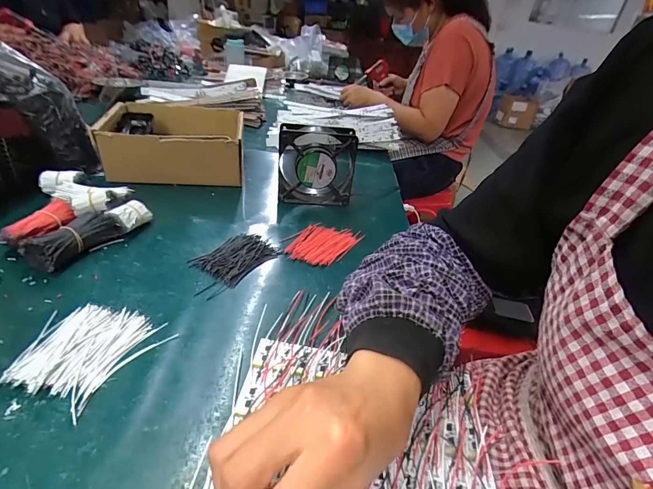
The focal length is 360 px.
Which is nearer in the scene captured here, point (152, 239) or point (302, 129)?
point (152, 239)

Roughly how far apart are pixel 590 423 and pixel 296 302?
0.871ft

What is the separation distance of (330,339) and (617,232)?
9.28 inches

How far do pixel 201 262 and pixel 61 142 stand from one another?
1.104 feet

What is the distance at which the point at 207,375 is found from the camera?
314 mm

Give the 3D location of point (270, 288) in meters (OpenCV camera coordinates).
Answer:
(-0.064, 0.050, 0.412)

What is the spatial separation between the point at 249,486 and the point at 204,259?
31.1 centimetres

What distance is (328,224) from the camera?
0.62 meters

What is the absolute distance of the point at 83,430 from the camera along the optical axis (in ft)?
0.86

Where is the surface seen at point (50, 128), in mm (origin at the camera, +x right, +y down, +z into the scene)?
(-413, -174, 544)

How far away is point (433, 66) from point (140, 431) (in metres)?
1.08

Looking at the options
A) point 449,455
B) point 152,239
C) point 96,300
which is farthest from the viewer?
point 152,239

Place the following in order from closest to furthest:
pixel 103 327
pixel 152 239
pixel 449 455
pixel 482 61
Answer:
pixel 449 455
pixel 103 327
pixel 152 239
pixel 482 61

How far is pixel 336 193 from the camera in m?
0.59

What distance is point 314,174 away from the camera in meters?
0.57

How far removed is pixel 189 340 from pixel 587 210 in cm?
33.5

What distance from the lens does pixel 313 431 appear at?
0.595 ft

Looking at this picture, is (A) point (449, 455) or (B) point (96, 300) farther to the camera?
(B) point (96, 300)

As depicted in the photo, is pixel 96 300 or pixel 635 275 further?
pixel 96 300

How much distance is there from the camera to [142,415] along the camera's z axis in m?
0.28

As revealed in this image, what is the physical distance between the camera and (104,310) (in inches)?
13.85

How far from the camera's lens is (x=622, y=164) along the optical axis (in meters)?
0.21

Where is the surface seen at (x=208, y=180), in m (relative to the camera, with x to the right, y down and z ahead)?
(-0.201, -0.109, 0.618)
